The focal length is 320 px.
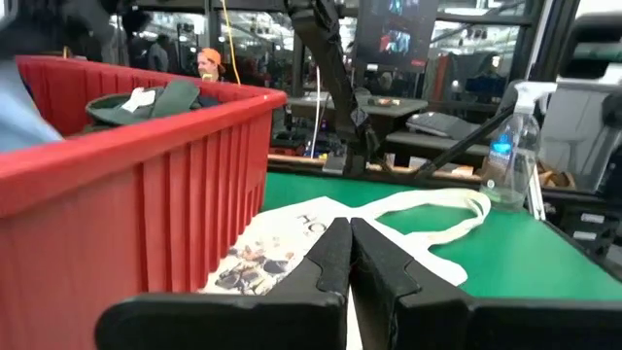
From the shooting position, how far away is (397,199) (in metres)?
0.65

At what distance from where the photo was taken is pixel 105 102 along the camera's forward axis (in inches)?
19.93

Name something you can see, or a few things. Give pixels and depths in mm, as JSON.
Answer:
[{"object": "spray bottle", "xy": [505, 157], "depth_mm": 651}]

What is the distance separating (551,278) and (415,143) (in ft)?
2.15

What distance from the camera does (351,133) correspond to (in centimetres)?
71.8

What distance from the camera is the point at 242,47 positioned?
329.3 cm

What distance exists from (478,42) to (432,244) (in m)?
3.81

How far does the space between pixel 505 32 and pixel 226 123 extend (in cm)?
414.2

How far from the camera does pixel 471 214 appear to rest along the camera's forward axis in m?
0.63

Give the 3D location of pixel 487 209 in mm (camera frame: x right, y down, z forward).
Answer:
(347, 63, 624)

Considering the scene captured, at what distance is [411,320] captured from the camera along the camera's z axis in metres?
0.05

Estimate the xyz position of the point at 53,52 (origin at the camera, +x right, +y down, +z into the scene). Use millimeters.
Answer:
(-271, -132, 325)

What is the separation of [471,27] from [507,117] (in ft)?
11.48

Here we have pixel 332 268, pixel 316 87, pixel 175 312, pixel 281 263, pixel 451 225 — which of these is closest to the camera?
pixel 175 312

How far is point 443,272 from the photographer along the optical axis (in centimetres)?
41.9

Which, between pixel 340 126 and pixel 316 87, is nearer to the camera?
pixel 340 126

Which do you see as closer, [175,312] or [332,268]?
[175,312]

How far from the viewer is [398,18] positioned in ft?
4.10
